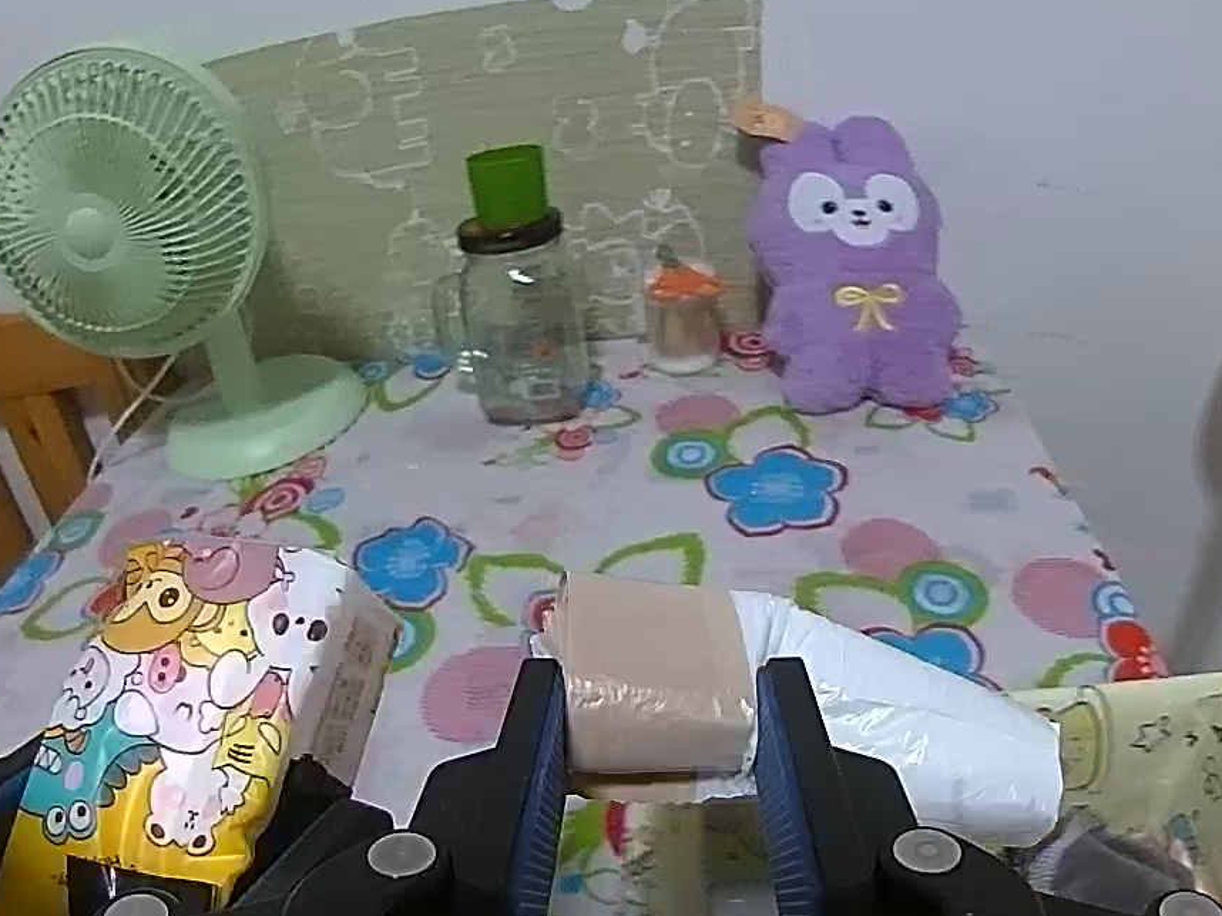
Which thirds line would the purple plush rabbit have to cross the centre of the frame to reach: left or right?
[a] left
[b] right
a
If the purple plush rabbit were slid straight up to the top edge of the photo, would it still be in the left half?
[a] yes
[b] no
b
